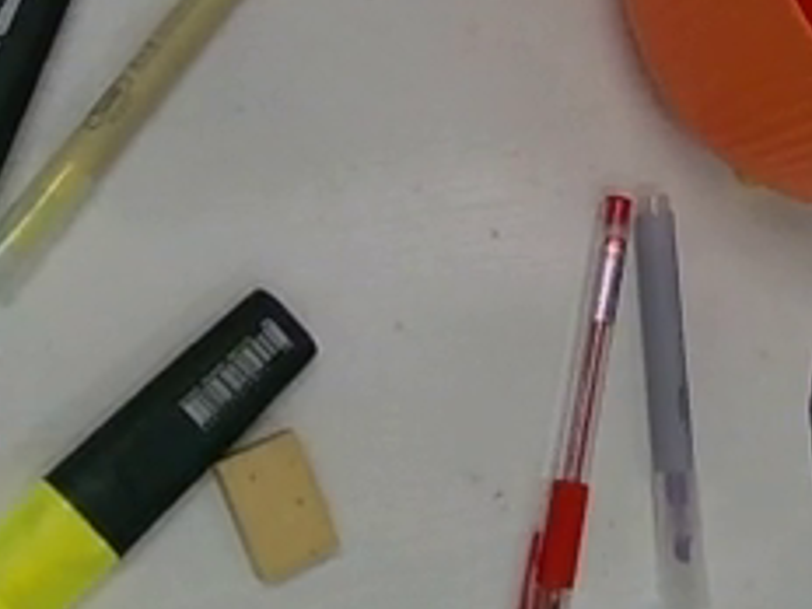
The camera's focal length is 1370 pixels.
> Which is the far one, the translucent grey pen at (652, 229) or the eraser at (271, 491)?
The translucent grey pen, it's more distant.
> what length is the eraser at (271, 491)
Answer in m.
Roughly 0.034 m at its longest.
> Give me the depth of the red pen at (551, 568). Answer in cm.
The red pen at (551, 568) sits about 37.4 cm away.
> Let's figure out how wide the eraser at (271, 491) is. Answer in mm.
Approximately 23 mm.
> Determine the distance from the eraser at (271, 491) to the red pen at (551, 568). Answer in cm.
Best guess: 8.2 cm.
